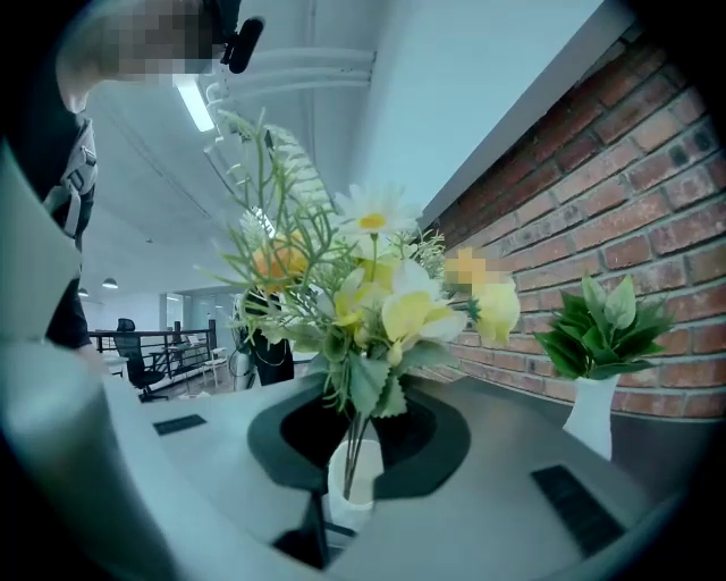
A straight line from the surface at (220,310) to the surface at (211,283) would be 0.80 metres long.
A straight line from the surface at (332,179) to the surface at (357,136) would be 1.08 metres long.
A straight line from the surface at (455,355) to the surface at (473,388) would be 0.20 metres long.
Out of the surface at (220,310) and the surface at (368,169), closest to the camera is the surface at (368,169).
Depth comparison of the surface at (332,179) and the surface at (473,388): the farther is the surface at (332,179).
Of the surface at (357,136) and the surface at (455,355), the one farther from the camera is the surface at (357,136).
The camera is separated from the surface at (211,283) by 3.48 metres.
